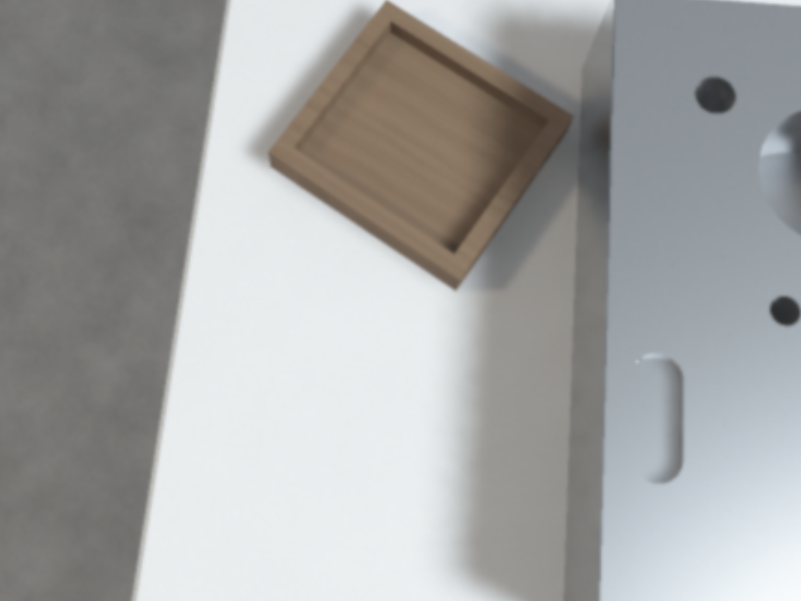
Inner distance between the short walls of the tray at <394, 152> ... 7.0 cm
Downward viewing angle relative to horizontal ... 75°
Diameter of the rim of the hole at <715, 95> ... 1.3 cm
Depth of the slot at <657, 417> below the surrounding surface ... 0.6 cm
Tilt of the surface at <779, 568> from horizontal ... 0°
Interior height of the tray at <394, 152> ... 1.0 cm
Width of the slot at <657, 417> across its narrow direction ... 1.6 cm
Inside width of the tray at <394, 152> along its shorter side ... 6.2 cm
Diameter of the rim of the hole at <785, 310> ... 1.0 cm
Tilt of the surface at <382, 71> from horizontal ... 0°
